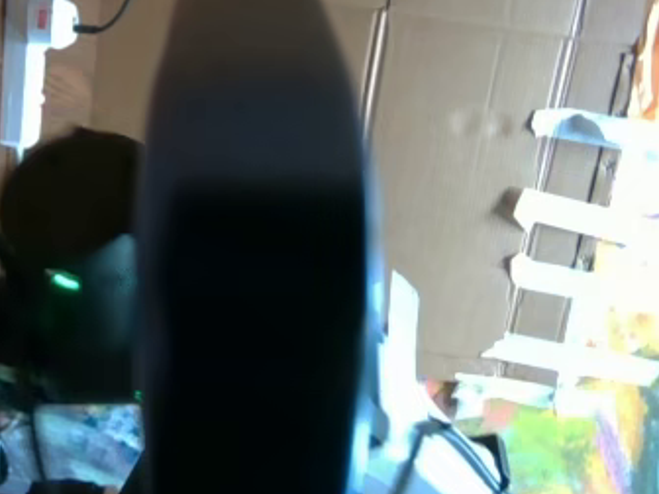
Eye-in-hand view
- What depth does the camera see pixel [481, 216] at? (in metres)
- 1.100 metres.
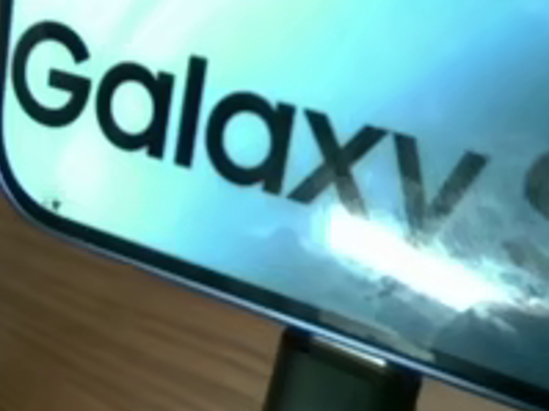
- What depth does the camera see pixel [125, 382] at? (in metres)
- 0.360 metres.
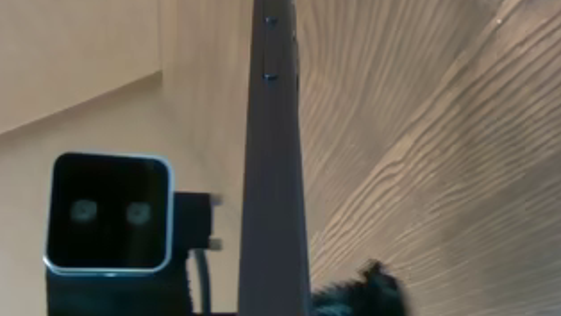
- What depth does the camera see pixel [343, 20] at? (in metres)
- 0.414 metres.
